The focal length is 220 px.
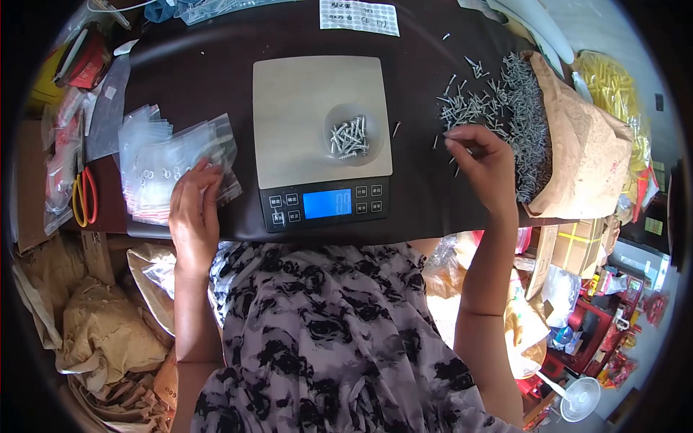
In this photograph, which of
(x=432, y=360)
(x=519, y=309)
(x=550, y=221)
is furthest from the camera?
(x=519, y=309)

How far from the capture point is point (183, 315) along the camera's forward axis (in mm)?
211

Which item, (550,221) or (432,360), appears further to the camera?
(550,221)

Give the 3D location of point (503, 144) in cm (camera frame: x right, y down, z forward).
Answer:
(17.2, -7.8, 19.0)

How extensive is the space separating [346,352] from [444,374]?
4.57 inches

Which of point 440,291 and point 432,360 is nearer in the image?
point 432,360

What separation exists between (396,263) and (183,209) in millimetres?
336

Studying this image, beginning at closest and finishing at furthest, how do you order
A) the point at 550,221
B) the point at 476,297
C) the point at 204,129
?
the point at 204,129 → the point at 476,297 → the point at 550,221

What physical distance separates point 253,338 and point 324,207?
18.7 centimetres

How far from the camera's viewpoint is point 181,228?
0.594 feet

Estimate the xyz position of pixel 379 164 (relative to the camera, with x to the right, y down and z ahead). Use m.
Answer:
(0.039, -0.061, 0.262)

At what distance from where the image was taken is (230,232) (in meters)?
0.272

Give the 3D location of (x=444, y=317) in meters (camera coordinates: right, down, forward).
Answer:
(0.238, 0.249, 0.462)

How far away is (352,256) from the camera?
387mm

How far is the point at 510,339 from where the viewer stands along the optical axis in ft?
1.634

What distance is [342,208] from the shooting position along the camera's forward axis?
0.282m

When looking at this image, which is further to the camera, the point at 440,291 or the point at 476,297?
the point at 440,291

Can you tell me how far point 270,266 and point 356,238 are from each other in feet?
0.508

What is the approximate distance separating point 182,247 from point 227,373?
0.497 feet

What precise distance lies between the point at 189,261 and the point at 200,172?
0.105 metres

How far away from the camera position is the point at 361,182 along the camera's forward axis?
0.272m

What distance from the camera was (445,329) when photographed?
42.3 centimetres

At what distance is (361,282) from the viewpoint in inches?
12.85
